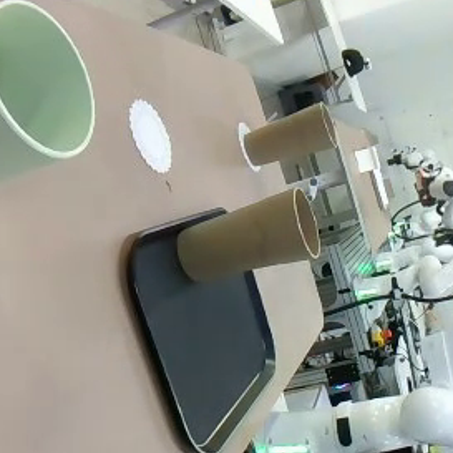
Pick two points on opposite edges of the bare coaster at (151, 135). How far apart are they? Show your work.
Actual size ≈ 10.1 cm
Edges: (134, 100), (167, 173)
Apparent size = √((167 - 134)² + (173 - 100)²) = 80 px
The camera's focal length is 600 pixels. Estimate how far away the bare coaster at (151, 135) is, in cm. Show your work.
Depth = focal length · actual size / apparent size = 600 · 10.1 / 80 = 75.8 cm
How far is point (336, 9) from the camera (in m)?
3.988
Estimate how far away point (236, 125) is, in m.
1.053
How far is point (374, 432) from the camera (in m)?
1.136
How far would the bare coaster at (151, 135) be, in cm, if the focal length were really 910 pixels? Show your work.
Depth = focal length · actual size / apparent size = 910 · 10.1 / 80 = 114.9 cm
